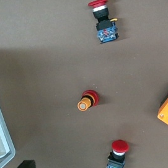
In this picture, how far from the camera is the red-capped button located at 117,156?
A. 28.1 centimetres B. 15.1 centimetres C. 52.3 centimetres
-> C. 52.3 centimetres
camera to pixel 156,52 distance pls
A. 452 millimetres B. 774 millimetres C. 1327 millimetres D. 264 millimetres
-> A. 452 millimetres
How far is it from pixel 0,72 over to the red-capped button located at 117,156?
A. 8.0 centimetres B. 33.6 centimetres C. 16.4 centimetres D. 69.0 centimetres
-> B. 33.6 centimetres
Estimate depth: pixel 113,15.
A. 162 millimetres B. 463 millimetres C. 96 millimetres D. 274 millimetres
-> B. 463 millimetres
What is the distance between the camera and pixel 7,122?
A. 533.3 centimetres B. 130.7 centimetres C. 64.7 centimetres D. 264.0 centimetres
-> C. 64.7 centimetres
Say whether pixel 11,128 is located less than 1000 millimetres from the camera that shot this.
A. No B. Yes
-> B. Yes
